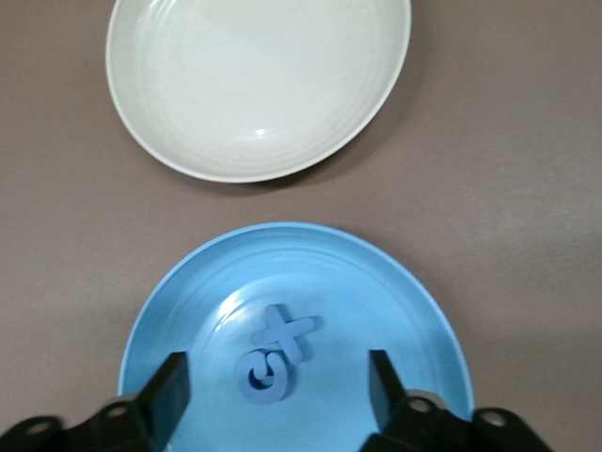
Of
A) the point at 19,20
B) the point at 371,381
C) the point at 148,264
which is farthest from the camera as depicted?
the point at 19,20

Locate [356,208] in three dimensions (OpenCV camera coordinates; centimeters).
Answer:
(3.3, -1.2, 22.9)

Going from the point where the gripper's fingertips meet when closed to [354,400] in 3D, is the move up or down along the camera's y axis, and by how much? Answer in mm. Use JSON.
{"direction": "down", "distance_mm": 39}

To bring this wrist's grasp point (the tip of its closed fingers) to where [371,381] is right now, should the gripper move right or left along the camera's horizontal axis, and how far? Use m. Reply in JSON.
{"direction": "right", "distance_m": 0.038}

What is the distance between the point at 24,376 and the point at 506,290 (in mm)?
330

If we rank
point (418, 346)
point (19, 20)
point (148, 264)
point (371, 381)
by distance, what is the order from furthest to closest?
point (19, 20)
point (148, 264)
point (418, 346)
point (371, 381)

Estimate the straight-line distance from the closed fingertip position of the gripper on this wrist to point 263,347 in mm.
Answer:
61

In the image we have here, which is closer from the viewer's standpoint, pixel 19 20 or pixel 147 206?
pixel 147 206

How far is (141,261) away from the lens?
25.3 cm

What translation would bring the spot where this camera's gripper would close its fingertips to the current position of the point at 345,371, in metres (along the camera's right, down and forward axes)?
(0.035, 0.024, 0.047)

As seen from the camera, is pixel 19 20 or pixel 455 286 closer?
pixel 455 286

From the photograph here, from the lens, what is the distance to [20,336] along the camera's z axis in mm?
265

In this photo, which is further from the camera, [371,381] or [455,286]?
[455,286]

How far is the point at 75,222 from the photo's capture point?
0.267 m

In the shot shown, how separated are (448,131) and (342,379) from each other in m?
0.163

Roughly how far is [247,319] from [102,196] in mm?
143

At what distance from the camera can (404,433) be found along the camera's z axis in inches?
3.66

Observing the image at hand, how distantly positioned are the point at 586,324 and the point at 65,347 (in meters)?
0.333

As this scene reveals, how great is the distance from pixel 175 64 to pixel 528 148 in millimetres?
247

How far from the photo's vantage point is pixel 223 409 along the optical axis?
0.734 ft

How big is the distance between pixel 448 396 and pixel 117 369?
21.2 cm

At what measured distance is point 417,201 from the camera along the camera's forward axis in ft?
0.731

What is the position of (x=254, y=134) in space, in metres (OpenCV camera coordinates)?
(-0.033, -0.064, 0.249)

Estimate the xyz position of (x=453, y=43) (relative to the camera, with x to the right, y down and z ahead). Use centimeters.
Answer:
(9.6, -11.7, 23.0)

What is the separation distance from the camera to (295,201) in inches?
9.33

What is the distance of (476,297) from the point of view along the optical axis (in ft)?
0.691

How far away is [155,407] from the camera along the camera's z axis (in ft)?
0.386
